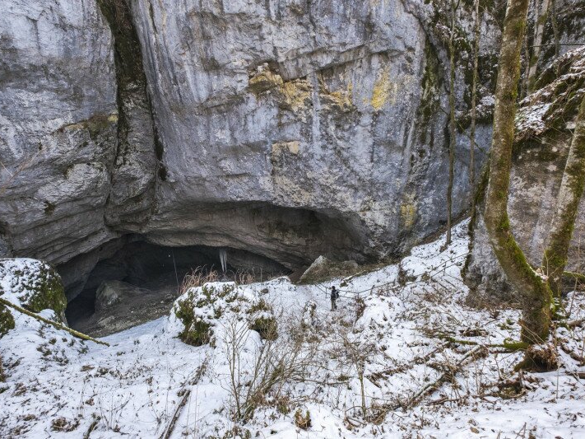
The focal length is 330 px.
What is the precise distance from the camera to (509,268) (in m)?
3.41

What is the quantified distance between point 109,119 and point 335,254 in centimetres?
1045

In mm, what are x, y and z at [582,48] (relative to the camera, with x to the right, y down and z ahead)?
(5788, -3419, 6674)

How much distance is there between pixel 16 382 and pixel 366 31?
471 inches

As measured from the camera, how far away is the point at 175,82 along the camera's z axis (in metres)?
11.5

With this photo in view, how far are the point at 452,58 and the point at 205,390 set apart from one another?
10985 mm

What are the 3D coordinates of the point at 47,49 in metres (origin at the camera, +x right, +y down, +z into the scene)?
(-7.33, -5.07, 9.93)

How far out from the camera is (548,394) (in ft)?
10.7

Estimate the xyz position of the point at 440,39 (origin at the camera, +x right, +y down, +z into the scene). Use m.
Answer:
(4.86, -5.91, 10.95)

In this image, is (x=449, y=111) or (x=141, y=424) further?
(x=449, y=111)

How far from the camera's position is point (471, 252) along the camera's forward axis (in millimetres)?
7499

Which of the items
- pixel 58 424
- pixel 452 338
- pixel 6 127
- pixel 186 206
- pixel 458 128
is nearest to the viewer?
pixel 58 424

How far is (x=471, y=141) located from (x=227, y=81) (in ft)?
26.1

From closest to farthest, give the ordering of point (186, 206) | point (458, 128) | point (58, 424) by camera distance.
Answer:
point (58, 424) → point (458, 128) → point (186, 206)

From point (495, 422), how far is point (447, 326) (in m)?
2.56

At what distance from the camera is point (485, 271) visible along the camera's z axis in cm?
702

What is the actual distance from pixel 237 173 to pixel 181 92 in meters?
3.40

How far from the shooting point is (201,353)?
6224mm

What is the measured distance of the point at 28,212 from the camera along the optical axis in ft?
36.5

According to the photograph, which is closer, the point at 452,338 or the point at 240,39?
the point at 452,338

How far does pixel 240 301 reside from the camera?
285 inches

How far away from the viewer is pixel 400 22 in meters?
10.4
